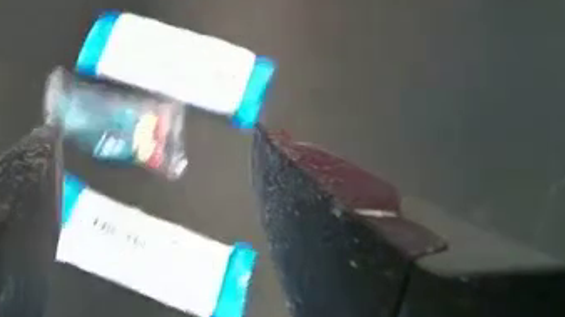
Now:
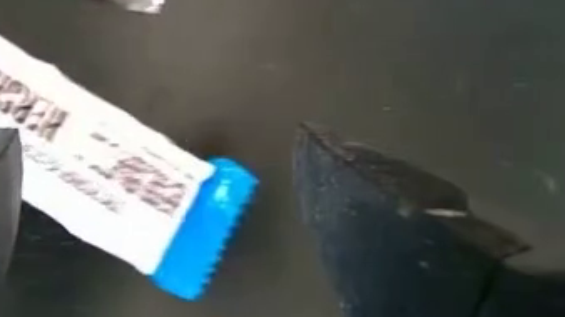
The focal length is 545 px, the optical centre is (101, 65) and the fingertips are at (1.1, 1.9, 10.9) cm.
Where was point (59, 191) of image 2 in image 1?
[154, 277]
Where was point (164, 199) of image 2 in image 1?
[209, 271]
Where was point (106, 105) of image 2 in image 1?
[168, 225]
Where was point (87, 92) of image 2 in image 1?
[157, 220]
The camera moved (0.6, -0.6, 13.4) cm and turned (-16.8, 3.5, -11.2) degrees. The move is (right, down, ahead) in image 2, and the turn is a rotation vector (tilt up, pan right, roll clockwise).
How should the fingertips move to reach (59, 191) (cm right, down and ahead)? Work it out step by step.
Same point in image 1: (154, 277)
Lens distortion: small
Corrected for the turn = (154, 277) rotated by (16.8, -3.5, 11.2) degrees = (94, 111)
Shift in y = 111 − 191 = -80 px
Pixels from centre = 111 − 65 = 46 px
Depth = (focal length × move down − pixels from centre × move ahead) / shift = (545 × (-0.6) − 46 × 13.4) / (-80) = (-327 − 616.4) / (-80) = -943.4 / (-80) = 11.8 cm
Right of the camera = (x − centre x) × depth / focal length = (59 − 101) × 11.8 / 545 = -0.9 cm
Down from the camera = (y − centre y) × depth / focal length = (191 − 65) × 11.8 / 545 = 2.7 cm
From the fingertips = (right, down, depth) − fingertips = (-0.9, 2.7, 11.8) − (1.1, 1.9, 10.9) = (-2.0, 0.8, 0.9) cm
If I closed now, would that point be between the fingertips? maybe
